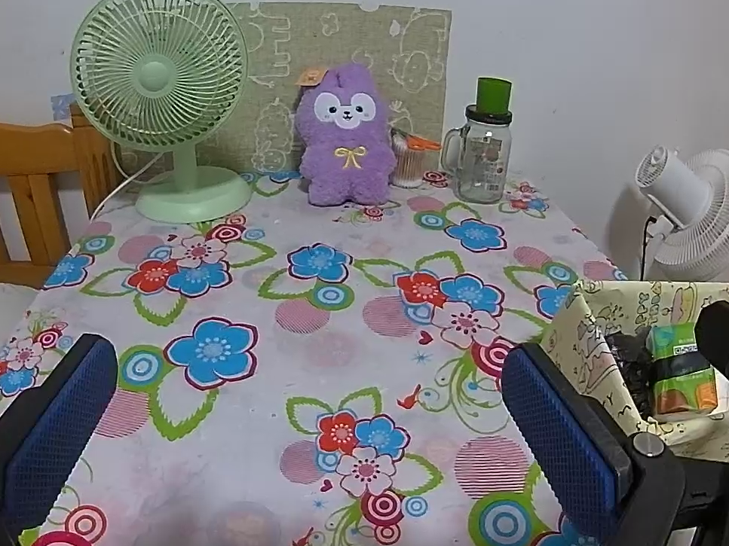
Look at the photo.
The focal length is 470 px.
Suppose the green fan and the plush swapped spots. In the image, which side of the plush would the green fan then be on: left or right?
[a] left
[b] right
[b]
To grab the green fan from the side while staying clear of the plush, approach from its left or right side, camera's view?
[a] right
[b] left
[b]
